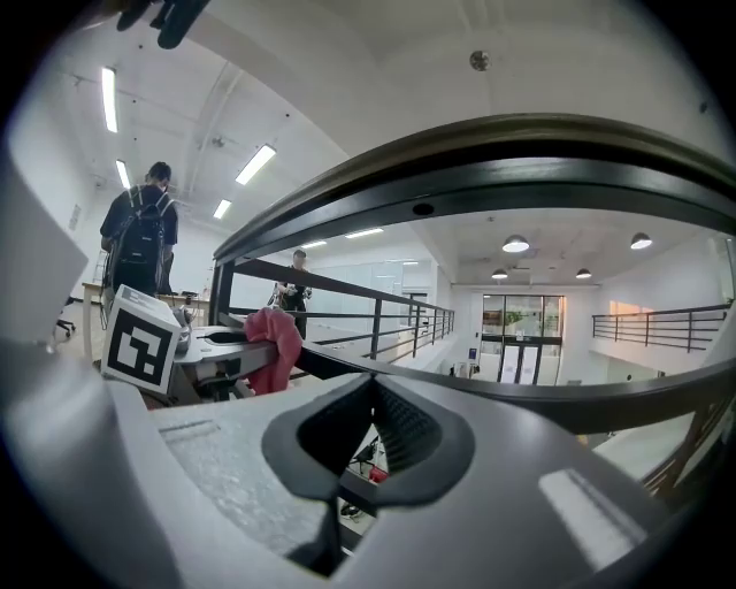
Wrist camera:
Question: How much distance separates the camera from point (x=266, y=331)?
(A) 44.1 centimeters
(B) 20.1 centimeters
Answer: B

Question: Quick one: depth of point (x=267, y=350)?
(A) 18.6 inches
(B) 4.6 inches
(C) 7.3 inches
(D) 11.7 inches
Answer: C

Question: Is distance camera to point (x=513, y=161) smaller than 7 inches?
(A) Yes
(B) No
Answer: A

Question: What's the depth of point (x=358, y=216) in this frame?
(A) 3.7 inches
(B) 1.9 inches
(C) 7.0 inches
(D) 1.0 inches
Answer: C

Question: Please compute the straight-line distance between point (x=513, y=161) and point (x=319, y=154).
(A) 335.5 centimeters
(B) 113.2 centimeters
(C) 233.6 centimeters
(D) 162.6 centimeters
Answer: A

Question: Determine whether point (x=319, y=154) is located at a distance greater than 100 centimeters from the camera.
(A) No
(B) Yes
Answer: B

